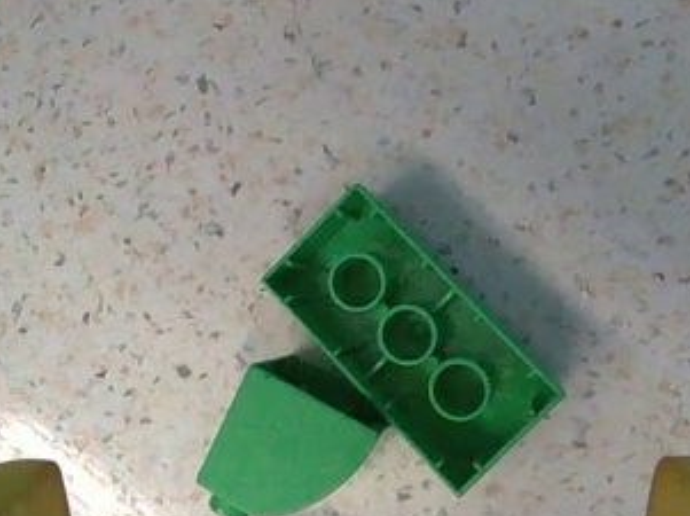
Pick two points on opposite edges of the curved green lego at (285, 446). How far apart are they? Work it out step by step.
True size ≈ 3.0 cm
Endpoints: (224, 416), (349, 478)
Apparent size = √((349 − 224)² + (478 − 416)²) = 140 px
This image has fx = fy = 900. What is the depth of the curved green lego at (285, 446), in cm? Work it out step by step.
Distance from the camera = focal length × true size ÷ apparent size = 900 × 3.0 ÷ 140 = 19.3 cm
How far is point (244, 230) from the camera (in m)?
0.230
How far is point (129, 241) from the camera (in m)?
0.237
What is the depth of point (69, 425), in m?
0.233
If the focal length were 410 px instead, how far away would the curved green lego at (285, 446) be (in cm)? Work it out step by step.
Distance from the camera = focal length × true size ÷ apparent size = 410 × 3.0 ÷ 140 = 8.8 cm
